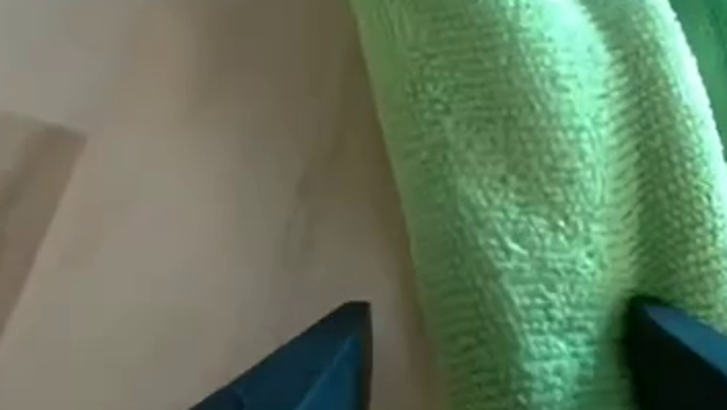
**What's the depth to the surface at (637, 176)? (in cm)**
approximately 10.0 centimeters

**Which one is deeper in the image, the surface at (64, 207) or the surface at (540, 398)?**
the surface at (64, 207)

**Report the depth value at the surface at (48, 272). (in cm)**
approximately 11.1 centimeters

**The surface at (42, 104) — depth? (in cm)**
approximately 12.0 centimeters

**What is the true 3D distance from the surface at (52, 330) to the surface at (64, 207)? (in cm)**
approximately 2.0 centimeters

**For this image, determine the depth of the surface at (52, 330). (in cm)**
approximately 10.9 centimeters

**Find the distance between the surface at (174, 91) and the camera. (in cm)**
approximately 12.2 centimeters

